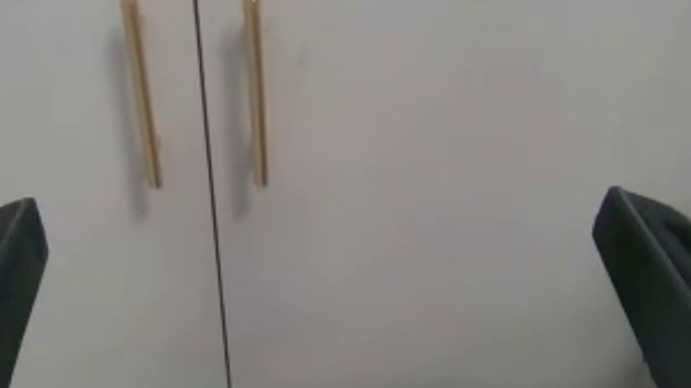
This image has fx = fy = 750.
Guess how far the spot at (634, 136) is from the lens. Give it in cm.

61.3

From where this photo was taken, how far away is the spot at (136, 334)? Give it in cm.

66.7

Which of the spot at (343, 207) and the spot at (14, 81) is at the front, depth-wise?

spot at (14, 81)

What's the depth to the spot at (189, 210)? Give it in cm.

60.2

How much distance separates the camera from the spot at (97, 106)? Give it in cm.

54.5

how far between the spot at (634, 136) and the spot at (44, 97)
Give it in cm.

45.0

What's the range from the camera to the spot at (44, 97)? Give it in cm.

53.7

